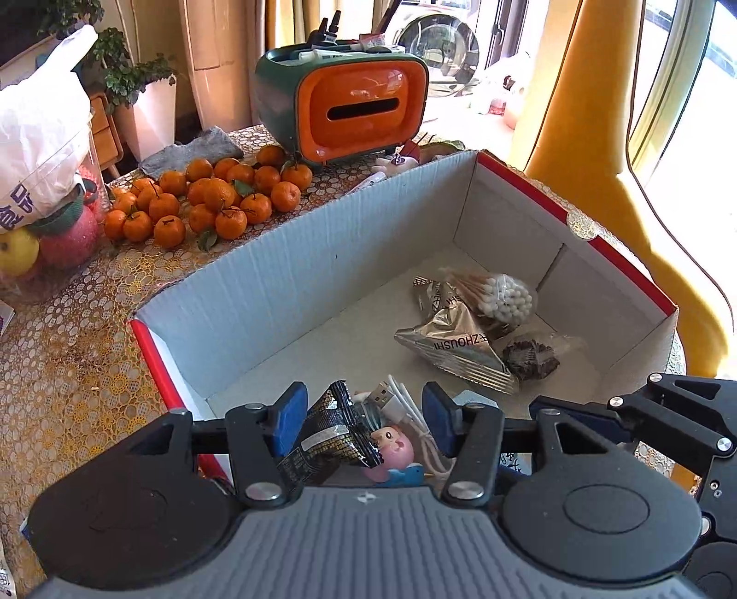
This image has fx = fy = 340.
What is the direct line distance between the grey cloth at (193, 149) and the point at (467, 153)? Tell me briefly. Not visible? Then just say "n/a".
Answer: Somewhere around 0.404 metres.
What's the range from the camera to the point at (308, 194)? Tell me briefly.
Answer: 0.381 metres or so.
Point to a yellow chair, then give the depth in metres. Not visible? Then just say "n/a".
Answer: (598, 138), 0.444 metres
I'd like the distance from the camera to the point at (101, 209). Tell me briefly.
Answer: Approximately 0.308 metres.
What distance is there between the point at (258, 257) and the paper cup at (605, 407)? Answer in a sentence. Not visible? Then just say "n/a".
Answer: n/a
